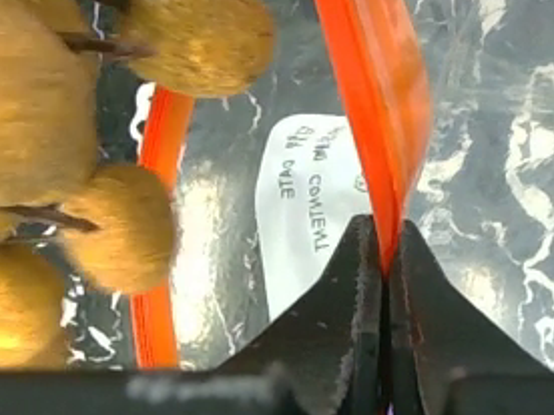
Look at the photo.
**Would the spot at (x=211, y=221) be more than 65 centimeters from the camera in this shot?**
no

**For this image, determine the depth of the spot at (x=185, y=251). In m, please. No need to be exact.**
Around 0.38 meters.

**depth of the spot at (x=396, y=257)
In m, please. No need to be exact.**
Roughly 0.12 meters.

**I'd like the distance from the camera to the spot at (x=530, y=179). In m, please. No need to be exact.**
It's roughly 0.33 meters from the lens.

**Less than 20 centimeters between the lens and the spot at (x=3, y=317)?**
yes

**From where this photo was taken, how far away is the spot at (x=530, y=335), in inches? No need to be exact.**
The camera is 14 inches from the spot at (x=530, y=335).

